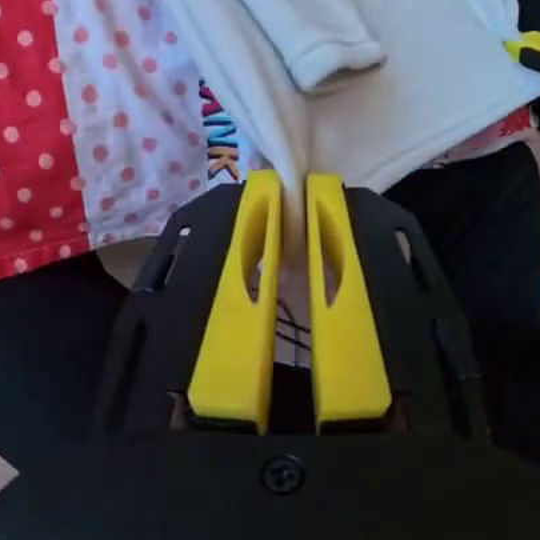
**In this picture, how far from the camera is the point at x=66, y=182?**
180 millimeters

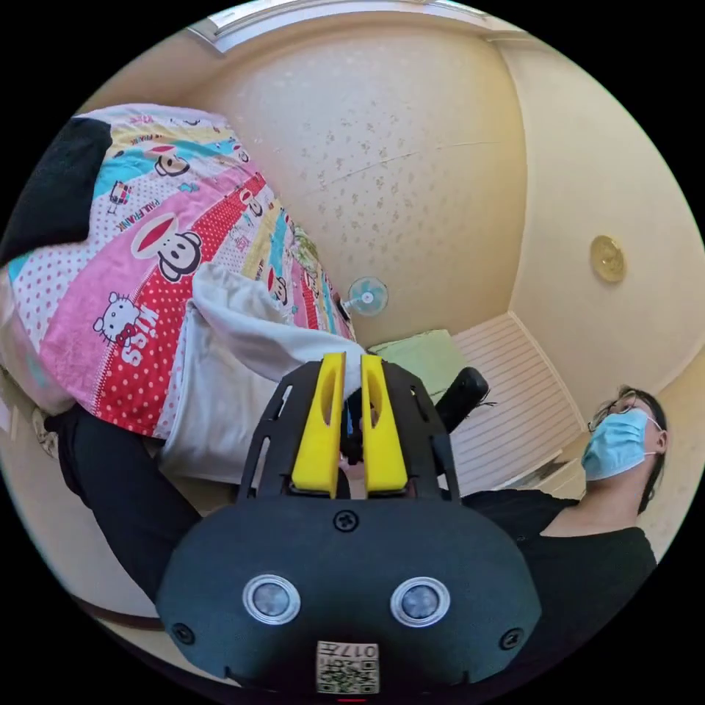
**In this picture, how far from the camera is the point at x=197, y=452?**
283 millimeters

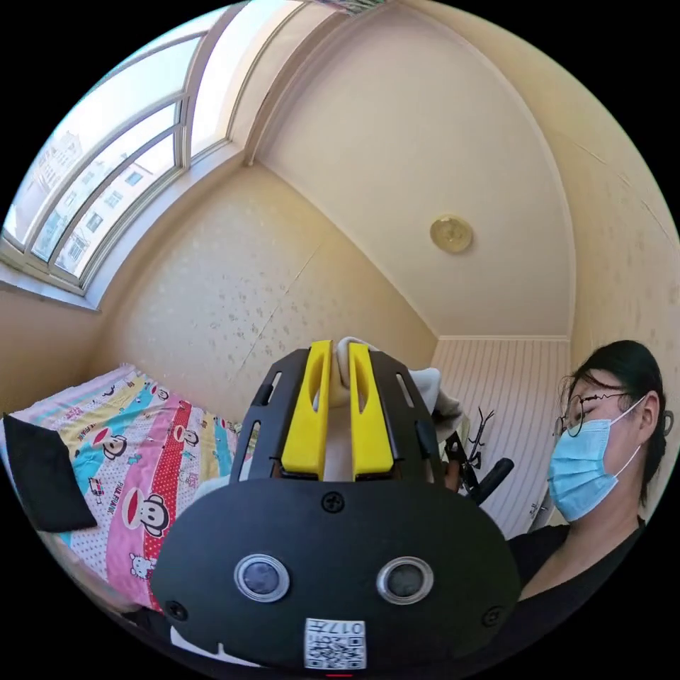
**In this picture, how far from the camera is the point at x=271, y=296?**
1729 millimeters

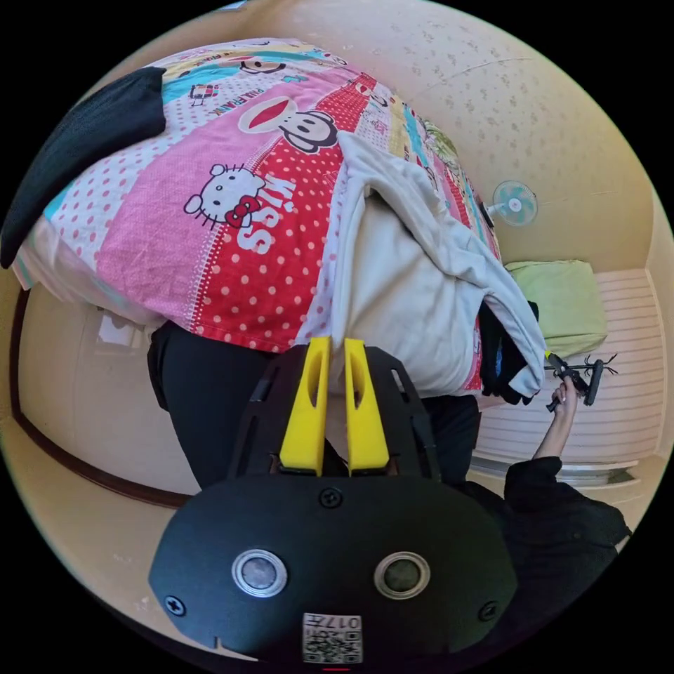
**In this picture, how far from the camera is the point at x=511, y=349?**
519 millimeters

